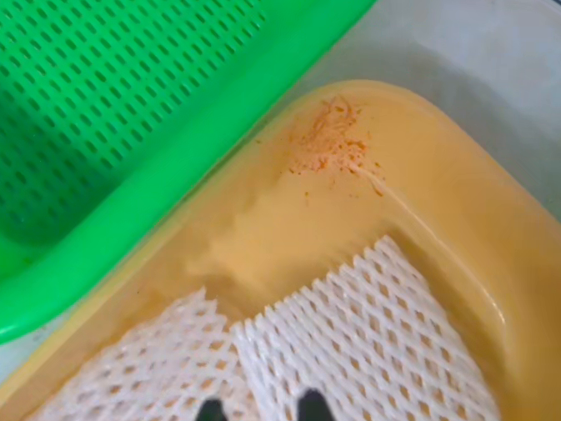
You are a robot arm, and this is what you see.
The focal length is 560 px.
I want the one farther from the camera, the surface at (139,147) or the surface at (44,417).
surface at (139,147)
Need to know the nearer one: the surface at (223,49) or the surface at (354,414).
surface at (354,414)
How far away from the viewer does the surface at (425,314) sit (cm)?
26.6
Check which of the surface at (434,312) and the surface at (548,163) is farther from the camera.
surface at (548,163)
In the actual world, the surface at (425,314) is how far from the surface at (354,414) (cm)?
5.2
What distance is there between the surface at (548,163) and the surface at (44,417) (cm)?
26.9
